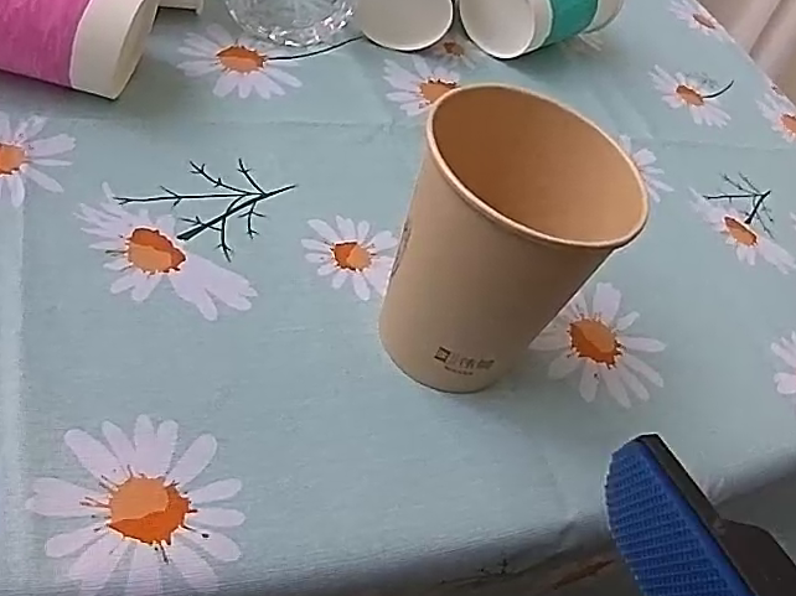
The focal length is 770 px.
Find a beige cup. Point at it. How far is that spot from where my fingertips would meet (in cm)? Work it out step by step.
Where the fingertips would meet: at (304, 434), depth ≈ 13.1 cm
Beige cup: at (525, 196), depth ≈ 25.5 cm
Ahead = object depth − fingertip depth = 25.5 − 13.1 = 12.4 cm
Right of the fingertips ≈ 7.5 cm
Down from the fingertips ≈ -4.8 cm
Distance = √(ahead² + right² + down²) = √(12.4² + 7.5² + (-4.8)²) = 15.3 cm
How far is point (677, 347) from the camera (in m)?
0.30
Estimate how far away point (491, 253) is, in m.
0.20
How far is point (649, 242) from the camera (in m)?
0.35
